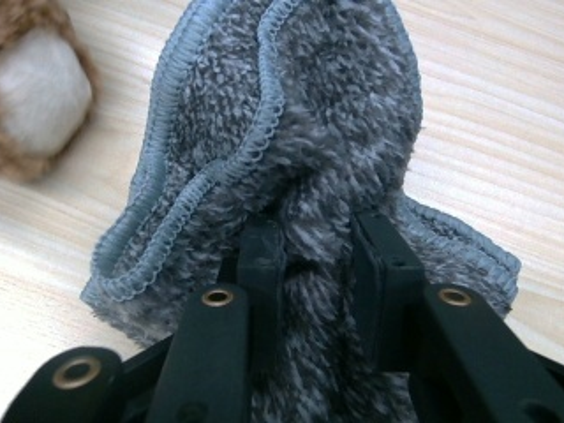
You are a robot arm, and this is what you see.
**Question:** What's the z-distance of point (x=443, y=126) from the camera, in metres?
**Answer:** I'd say 0.211 m.

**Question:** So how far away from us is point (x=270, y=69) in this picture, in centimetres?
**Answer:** About 9.2 cm from the camera.

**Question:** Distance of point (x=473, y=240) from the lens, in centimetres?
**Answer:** The camera is 13.0 cm from point (x=473, y=240).

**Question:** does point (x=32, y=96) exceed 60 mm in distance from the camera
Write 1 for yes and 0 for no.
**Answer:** 1

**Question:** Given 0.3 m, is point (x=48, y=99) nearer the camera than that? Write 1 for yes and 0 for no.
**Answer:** 1

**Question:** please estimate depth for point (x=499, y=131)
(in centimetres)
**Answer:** Around 21.4 cm.

